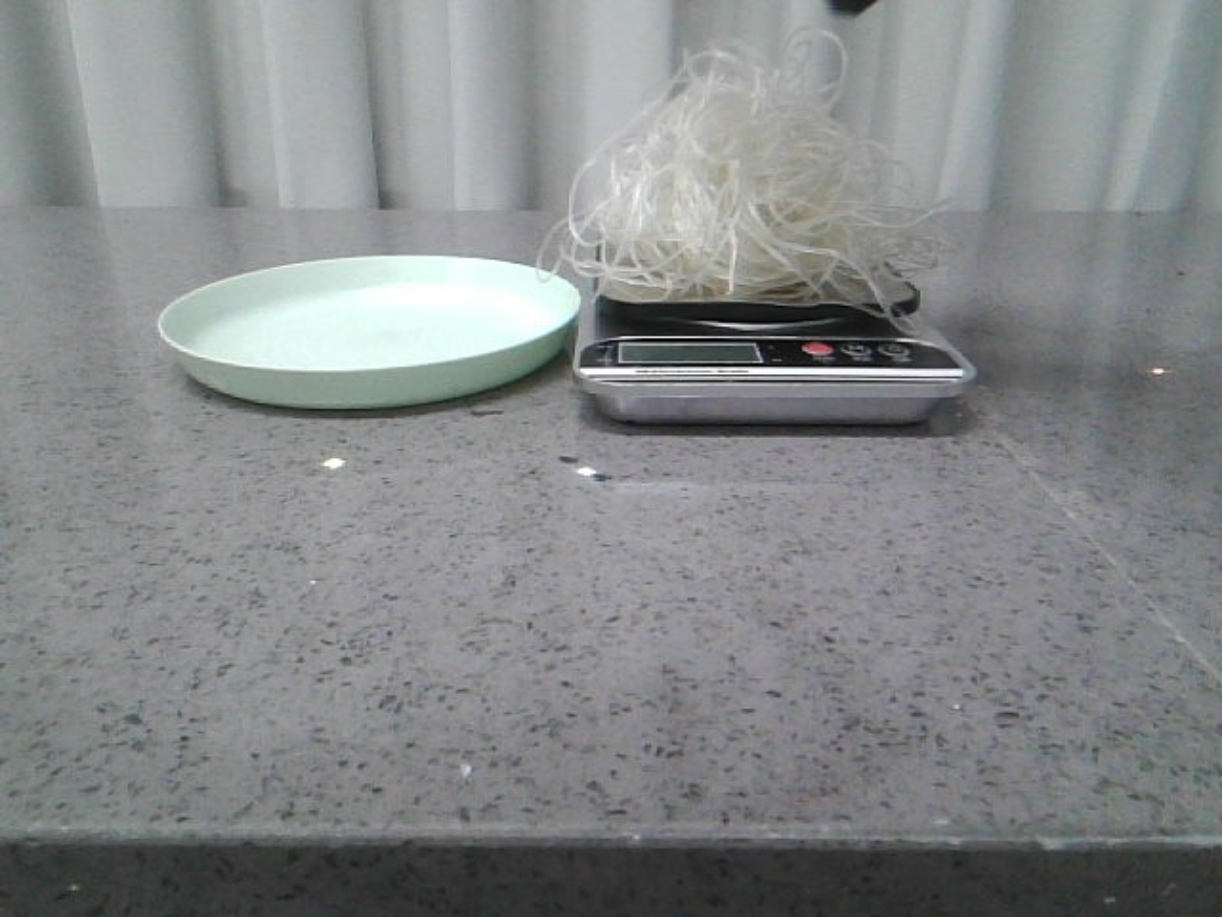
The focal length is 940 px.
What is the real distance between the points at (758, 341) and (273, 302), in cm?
25.6
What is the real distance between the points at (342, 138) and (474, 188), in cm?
11.0
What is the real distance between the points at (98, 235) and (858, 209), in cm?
68.6
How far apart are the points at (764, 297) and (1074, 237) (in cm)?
57.8
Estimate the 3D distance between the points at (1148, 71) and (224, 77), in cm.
74.4
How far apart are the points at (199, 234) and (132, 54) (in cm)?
14.1
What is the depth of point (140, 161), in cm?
75.3
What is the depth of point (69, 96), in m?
0.82
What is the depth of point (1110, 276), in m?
0.78
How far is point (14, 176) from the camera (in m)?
0.78
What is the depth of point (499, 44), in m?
0.73
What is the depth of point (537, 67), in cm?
78.9
